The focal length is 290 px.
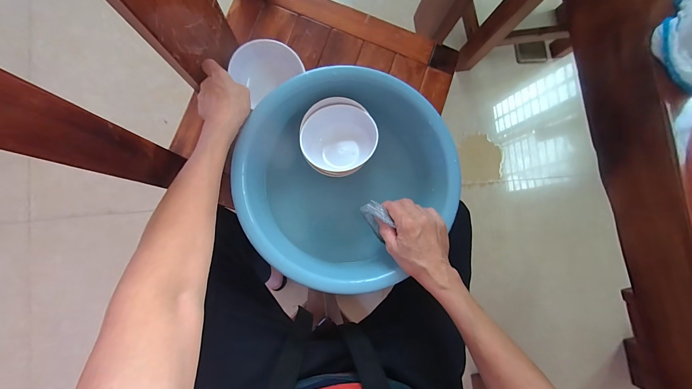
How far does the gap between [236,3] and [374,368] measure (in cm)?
64.0

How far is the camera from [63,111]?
0.261 meters

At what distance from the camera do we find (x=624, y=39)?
0.968ft

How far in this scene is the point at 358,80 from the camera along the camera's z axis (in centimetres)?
44.4

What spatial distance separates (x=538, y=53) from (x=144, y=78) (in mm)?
1301

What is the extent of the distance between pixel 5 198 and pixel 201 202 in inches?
42.01

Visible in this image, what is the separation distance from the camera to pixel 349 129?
1.567 ft

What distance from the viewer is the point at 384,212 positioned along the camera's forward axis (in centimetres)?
41.5

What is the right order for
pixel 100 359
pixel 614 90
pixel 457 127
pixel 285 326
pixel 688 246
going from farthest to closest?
pixel 457 127 > pixel 285 326 > pixel 614 90 > pixel 688 246 > pixel 100 359

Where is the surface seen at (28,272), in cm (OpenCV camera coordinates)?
(-90.9, 22.3, 84.3)

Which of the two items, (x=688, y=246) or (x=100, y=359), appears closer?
(x=100, y=359)

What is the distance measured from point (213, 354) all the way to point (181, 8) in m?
0.449

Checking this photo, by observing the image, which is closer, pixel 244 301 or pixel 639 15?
pixel 639 15

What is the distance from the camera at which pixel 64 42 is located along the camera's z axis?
0.956 m

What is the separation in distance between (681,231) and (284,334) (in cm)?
47.1

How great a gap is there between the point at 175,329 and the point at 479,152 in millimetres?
1060

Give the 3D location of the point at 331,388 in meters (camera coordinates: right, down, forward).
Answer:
(-0.018, 0.235, 0.358)

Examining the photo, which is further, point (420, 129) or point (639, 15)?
point (420, 129)

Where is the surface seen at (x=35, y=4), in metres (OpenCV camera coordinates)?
(-0.968, -0.592, 0.919)

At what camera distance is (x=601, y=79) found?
0.321 m

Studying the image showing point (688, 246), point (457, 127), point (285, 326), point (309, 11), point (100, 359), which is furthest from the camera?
point (457, 127)

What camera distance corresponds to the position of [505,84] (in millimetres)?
1146

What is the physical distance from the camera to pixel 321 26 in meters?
0.562
